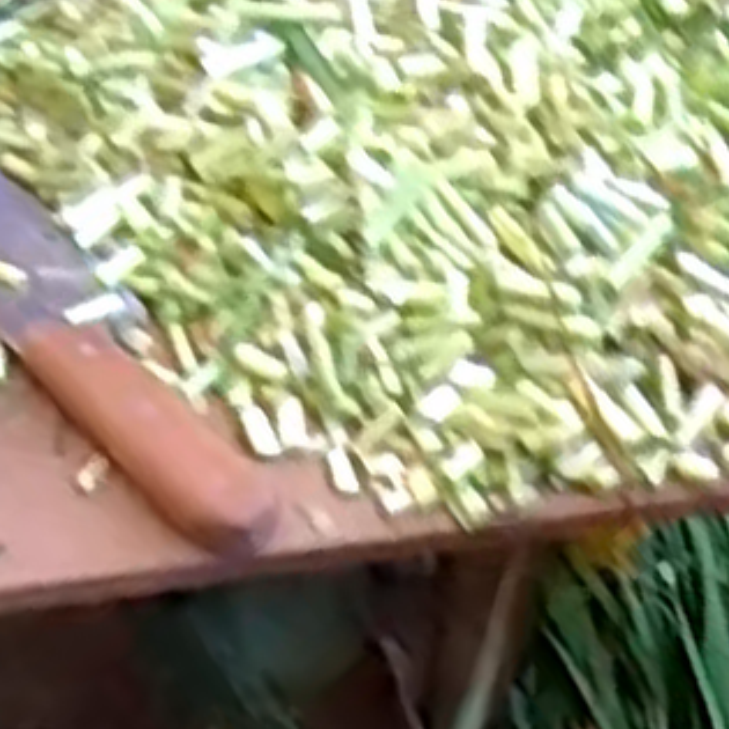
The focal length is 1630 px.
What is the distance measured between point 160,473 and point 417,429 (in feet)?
0.303

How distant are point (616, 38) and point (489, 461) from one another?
0.732ft

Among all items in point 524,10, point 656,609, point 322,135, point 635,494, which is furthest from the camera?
point 656,609

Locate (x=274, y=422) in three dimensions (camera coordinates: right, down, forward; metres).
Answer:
(-0.033, 0.021, 0.606)

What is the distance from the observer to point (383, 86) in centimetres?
67.7

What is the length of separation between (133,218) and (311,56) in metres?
0.112

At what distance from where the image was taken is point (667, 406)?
598mm

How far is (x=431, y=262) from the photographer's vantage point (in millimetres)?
619

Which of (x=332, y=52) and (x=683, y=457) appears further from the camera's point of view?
(x=332, y=52)

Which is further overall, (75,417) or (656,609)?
(656,609)

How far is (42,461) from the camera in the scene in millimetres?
601

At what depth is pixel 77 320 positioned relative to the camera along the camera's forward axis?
627 mm

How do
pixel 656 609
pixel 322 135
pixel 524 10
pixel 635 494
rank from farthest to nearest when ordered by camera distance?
pixel 656 609 > pixel 524 10 > pixel 322 135 > pixel 635 494

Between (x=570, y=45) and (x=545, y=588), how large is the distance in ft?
0.995

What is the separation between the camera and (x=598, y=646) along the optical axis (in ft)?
2.841

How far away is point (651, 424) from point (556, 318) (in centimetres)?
5.2

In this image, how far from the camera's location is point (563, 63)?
685 mm

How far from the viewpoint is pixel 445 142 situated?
2.159ft

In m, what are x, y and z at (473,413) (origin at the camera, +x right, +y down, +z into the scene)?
(0.039, 0.017, 0.589)

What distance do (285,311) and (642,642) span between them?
331 mm

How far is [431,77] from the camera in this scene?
680 mm

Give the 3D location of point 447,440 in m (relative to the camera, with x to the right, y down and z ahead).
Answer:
(0.029, 0.027, 0.585)

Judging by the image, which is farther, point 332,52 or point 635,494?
point 332,52
